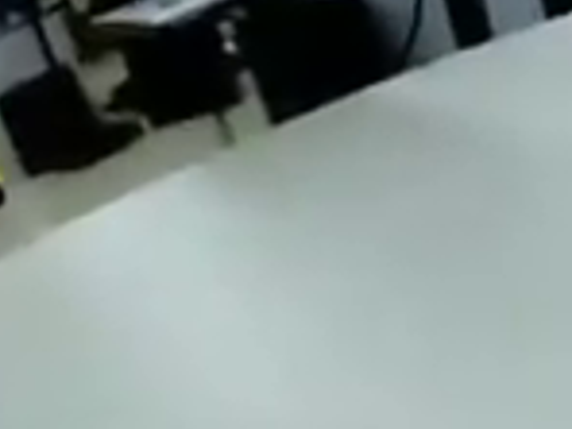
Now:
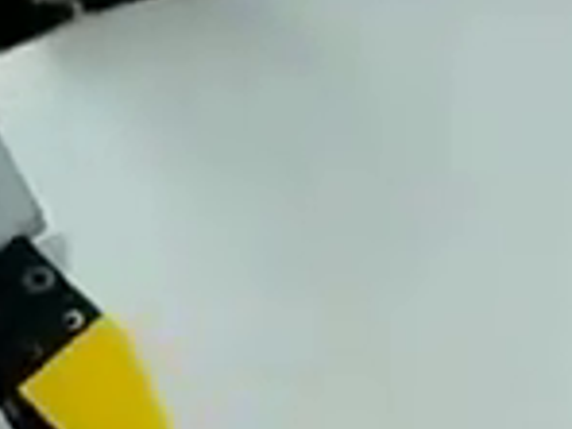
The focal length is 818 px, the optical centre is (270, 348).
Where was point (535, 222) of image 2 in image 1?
out of view
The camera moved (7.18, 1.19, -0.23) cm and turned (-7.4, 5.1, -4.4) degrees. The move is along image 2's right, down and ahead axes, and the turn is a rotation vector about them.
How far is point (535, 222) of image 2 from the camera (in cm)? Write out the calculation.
In image 1: out of view, so can't triangulate
Estimated depth ~ 23.2 cm
